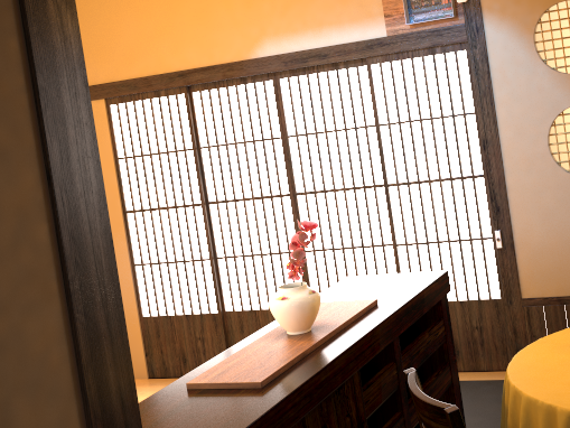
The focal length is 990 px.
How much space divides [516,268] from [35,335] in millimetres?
4151

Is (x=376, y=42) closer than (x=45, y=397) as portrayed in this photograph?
No

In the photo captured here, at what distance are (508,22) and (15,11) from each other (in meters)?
3.99

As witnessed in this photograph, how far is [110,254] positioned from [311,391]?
0.95 meters

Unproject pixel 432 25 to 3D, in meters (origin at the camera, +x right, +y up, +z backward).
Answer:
(0.89, 1.13, -5.85)

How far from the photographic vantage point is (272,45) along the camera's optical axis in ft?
20.8

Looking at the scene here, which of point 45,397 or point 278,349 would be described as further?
point 278,349

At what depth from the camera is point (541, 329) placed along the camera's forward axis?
5881mm

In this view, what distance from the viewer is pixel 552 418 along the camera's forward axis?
131 inches

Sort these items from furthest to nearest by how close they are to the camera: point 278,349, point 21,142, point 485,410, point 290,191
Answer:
point 290,191
point 485,410
point 278,349
point 21,142

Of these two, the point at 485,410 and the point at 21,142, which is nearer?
the point at 21,142

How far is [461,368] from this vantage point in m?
6.17

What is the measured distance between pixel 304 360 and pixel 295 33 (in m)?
3.37

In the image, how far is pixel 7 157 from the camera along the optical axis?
2157 mm

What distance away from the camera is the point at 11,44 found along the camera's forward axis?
2.19 meters

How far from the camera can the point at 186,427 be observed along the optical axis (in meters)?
2.82

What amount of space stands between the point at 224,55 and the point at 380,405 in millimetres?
3445

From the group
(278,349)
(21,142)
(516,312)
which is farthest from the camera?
(516,312)

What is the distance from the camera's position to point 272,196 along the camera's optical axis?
21.6 ft

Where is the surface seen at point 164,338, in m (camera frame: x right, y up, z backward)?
(-0.84, -0.87, -7.12)

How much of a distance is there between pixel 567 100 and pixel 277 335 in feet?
9.12

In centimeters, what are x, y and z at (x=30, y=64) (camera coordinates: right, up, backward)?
(-57, 34, -223)

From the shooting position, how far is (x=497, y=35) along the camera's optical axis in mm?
5691
